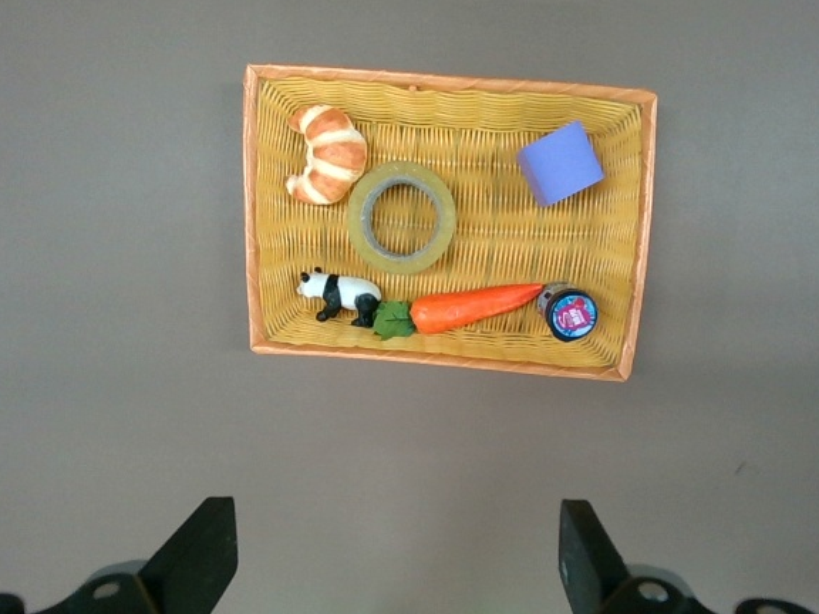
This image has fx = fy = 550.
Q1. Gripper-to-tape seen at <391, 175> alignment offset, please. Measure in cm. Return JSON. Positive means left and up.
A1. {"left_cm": 3.2, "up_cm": 17.8}

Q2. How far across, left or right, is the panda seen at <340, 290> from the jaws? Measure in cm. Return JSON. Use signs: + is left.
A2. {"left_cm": 8.9}

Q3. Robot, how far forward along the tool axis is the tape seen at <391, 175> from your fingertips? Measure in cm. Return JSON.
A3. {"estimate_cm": 41.0}

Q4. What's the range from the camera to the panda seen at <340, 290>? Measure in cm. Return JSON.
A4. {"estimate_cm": 59.0}

